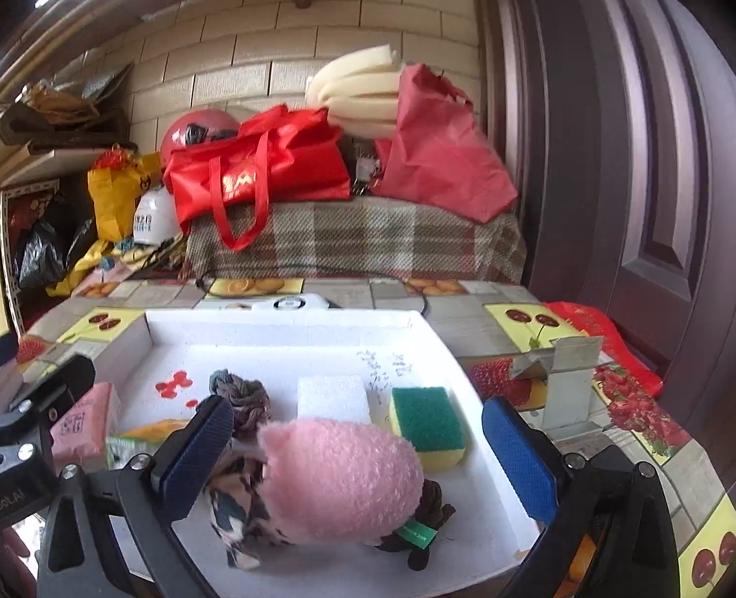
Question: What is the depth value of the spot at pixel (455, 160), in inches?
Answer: 19.9

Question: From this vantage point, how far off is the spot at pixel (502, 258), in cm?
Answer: 56.6

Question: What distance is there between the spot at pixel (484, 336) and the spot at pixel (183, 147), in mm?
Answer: 678

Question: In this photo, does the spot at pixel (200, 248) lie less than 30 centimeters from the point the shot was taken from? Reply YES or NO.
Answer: NO

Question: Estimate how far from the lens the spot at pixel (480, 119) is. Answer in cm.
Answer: 73.8

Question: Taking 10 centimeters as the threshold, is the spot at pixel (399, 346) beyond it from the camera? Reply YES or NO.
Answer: YES

